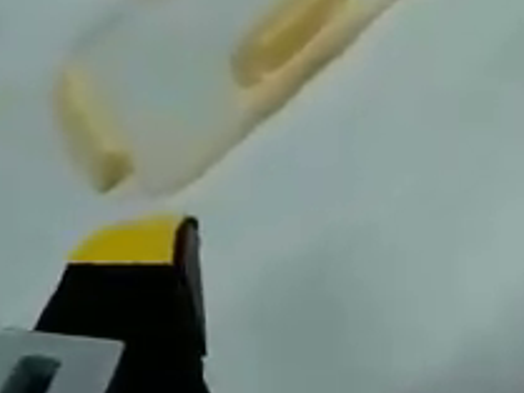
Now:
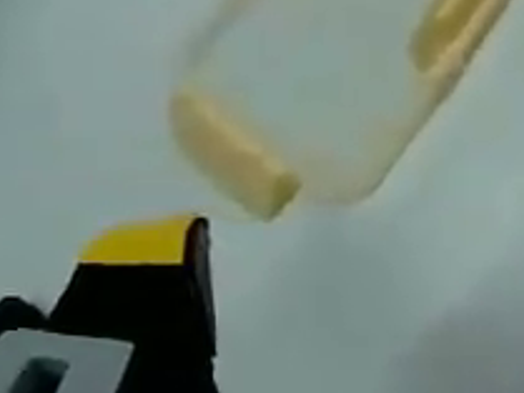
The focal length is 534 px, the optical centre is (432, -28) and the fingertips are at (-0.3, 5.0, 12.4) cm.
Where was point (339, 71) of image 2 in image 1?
[189, 79]
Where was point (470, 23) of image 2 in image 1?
[301, 53]
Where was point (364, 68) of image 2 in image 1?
[210, 80]
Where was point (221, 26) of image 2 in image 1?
[111, 25]
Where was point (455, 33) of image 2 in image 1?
[282, 60]
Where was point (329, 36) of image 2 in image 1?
[191, 47]
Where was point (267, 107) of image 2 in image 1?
[125, 100]
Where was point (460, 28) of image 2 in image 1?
[288, 56]
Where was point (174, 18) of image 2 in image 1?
[78, 12]
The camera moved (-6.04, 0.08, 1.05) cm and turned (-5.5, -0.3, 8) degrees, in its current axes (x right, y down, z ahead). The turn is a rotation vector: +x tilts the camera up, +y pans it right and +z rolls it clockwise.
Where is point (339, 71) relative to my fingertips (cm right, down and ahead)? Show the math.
Same point in image 1: (189, 79)
Lens distortion: too large to triangulate
Estimated depth ≈ 20.5 cm
Right of the camera = (x - centre x) · depth / focal length = (339 - 432) · 20.5 / 534 = -3.6 cm
Down from the camera = (y - centre y) · depth / focal length = (71 - (-28)) · 20.5 / 534 = 3.8 cm
From the fingertips = (right, down, depth) - fingertips = (-3.6, 3.8, 20.5) - (-0.3, 5.0, 12.4) = (-3.3, -1.2, 8.1) cm
Between the fingers? no
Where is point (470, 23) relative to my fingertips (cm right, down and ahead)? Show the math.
Same point in image 1: (301, 53)
Lens distortion: small
Without the rotation = (301, 53) rotated by (5.5, 0.3, -8) degrees = (314, 18)
Parallax in x = 314 - 470 = -156 px
Pixels from centre = 314 - 432 = -118 px
Depth = (focal length · move right - pixels from centre · move ahead) / parallax = (534 · (-6.04) - (-118) · 1.05) / (-156) = (-3225.36 - (-123.9)) / (-156) = -3101.46 / (-156) = 19.9 cm
Right of the camera = (x - centre x) · depth / focal length = (470 - 432) · 19.9 / 534 = 1.4 cm
Down from the camera = (y - centre y) · depth / focal length = (23 - (-28)) · 19.9 / 534 = 1.9 cm
From the fingertips = (right, down, depth) - fingertips = (1.4, 1.9, 19.9) - (-0.3, 5.0, 12.4) = (1.7, -3.1, 7.5) cm
Between the fingers? no
